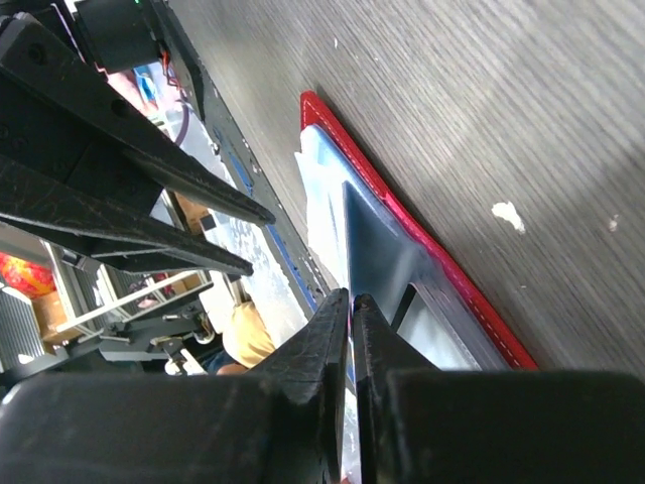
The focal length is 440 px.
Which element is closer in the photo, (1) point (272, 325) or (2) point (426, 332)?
(2) point (426, 332)

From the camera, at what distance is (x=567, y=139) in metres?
0.077

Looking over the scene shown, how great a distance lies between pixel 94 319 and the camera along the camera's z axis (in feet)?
12.344

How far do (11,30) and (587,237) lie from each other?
20.5 cm

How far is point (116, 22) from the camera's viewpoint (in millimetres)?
398

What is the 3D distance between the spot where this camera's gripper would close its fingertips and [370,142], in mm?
55

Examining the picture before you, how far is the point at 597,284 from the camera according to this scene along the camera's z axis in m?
0.084

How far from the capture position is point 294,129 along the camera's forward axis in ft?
0.714

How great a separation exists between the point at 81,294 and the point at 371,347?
4259 millimetres

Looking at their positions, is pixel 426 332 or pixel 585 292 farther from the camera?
pixel 426 332

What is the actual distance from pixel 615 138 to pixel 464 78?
38 millimetres

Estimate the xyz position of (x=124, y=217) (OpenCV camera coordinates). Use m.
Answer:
(-0.083, -0.010, 0.191)

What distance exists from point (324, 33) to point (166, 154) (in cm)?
9.3

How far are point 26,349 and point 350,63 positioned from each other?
4366mm

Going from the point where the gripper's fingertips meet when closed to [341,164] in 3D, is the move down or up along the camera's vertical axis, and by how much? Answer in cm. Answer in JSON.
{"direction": "up", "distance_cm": 4.8}

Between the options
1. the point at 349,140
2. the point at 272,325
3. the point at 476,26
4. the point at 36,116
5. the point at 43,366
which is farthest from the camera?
the point at 43,366

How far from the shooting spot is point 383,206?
14.9cm

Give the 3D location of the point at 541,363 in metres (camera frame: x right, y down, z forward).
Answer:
(0.059, 0.033, 0.112)

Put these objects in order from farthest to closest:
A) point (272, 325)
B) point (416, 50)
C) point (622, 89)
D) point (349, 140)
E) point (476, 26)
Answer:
1. point (272, 325)
2. point (349, 140)
3. point (416, 50)
4. point (476, 26)
5. point (622, 89)

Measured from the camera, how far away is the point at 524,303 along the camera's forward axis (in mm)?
108

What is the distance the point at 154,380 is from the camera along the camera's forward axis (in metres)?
0.035

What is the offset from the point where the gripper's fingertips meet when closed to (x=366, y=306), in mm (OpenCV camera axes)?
(3, -1, -24)

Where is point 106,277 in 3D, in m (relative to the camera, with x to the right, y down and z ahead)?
(-1.815, 0.303, 3.825)

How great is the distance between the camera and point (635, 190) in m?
0.069

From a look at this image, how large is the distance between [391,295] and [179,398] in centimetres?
14.5

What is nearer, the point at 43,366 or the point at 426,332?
the point at 426,332

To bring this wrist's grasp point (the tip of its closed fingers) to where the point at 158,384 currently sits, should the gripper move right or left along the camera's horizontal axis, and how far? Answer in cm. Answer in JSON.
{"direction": "left", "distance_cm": 2.2}
